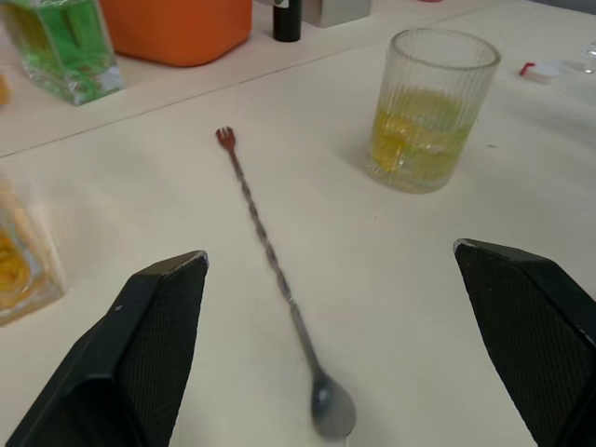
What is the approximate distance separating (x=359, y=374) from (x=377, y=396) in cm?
1.2

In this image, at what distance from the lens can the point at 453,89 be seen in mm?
220

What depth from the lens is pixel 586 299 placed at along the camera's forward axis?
6.4 centimetres

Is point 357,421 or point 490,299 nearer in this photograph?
point 490,299

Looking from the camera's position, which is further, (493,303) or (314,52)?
(314,52)

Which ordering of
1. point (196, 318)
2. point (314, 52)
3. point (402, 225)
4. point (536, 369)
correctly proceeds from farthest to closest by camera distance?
point (314, 52)
point (402, 225)
point (196, 318)
point (536, 369)

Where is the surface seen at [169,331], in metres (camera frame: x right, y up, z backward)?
(-0.025, -0.022, -0.072)

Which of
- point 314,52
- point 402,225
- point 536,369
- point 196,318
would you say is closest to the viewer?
point 536,369

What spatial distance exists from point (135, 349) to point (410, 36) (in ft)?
0.869

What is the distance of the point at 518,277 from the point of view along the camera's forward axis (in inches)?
2.92

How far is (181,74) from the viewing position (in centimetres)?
39.9

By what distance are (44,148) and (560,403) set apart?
35.7 cm

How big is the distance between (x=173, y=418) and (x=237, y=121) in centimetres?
29.5

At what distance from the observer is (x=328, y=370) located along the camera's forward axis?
0.178 m

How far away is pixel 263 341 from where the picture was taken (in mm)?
187

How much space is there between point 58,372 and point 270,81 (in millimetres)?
382

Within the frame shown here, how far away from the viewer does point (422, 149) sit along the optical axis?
24.9 cm

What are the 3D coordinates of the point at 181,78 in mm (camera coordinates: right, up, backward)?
(-122, 154, -394)

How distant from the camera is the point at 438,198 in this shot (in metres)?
0.275

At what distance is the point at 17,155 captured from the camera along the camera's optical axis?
0.291m

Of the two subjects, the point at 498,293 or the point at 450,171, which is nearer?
the point at 498,293

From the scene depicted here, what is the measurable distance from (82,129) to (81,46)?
0.244ft

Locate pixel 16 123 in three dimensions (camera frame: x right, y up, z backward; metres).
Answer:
(-0.246, 0.087, -0.323)
